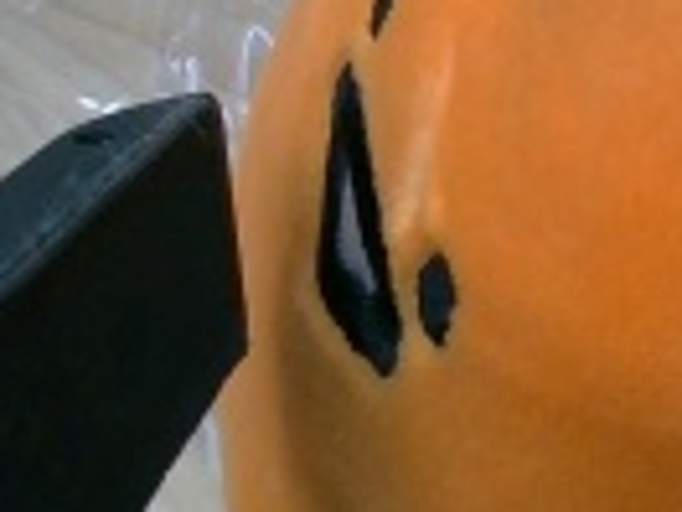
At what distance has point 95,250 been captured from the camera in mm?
81

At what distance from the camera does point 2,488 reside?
0.073 m

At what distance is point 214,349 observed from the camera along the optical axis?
9.5 cm

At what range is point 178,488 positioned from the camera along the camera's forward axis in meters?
0.233

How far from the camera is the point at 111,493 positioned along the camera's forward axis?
8.4 cm

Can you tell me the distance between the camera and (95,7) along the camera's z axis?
1.130 ft
